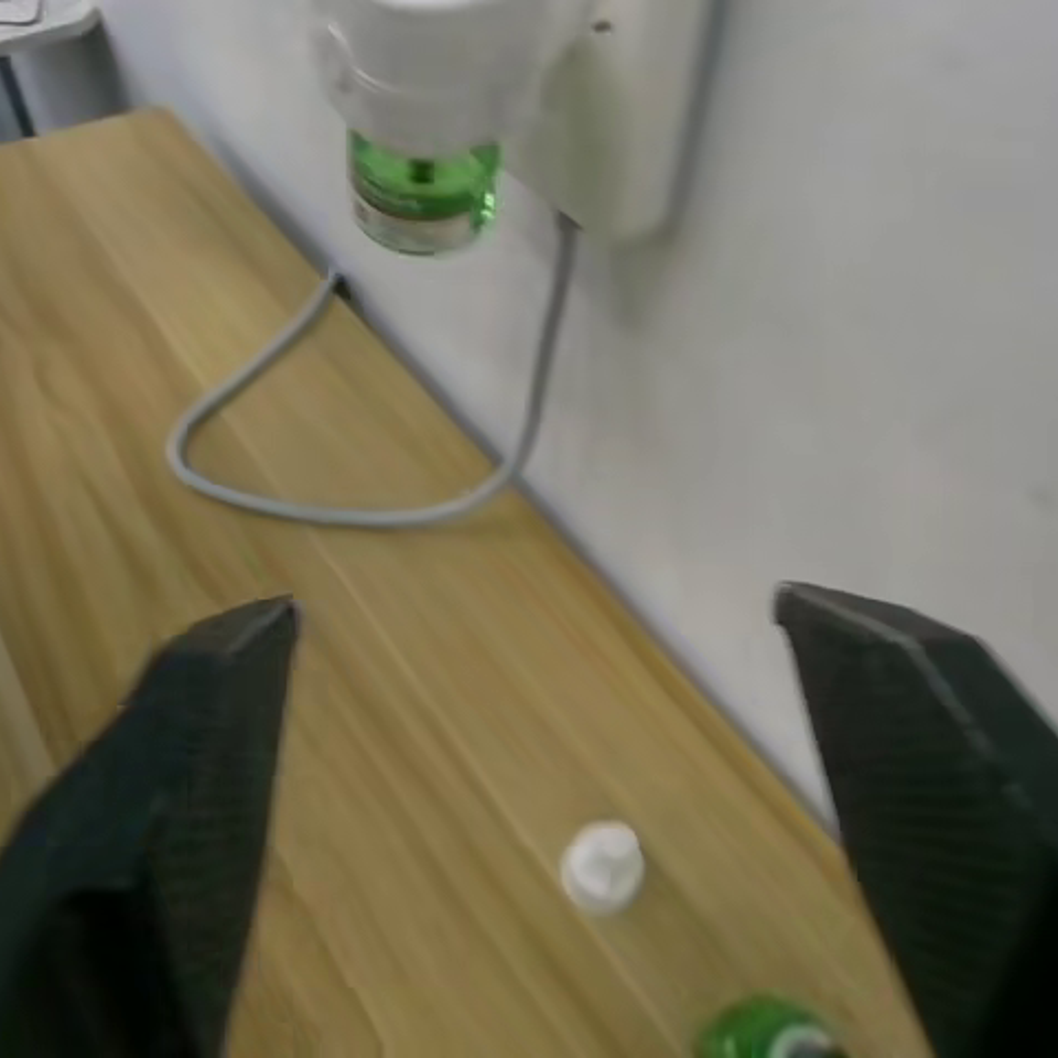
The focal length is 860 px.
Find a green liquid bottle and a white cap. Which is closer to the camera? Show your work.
Green liquid bottle: pixel (422, 208), depth ≈ 23.7 cm
White cap: pixel (605, 865), depth ≈ 30.4 cm
Compare the depths: 23.7 < 30.4
Closer to the camera: green liquid bottle
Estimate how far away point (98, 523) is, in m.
0.393
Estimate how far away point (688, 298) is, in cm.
29.4
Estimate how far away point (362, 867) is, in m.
0.303
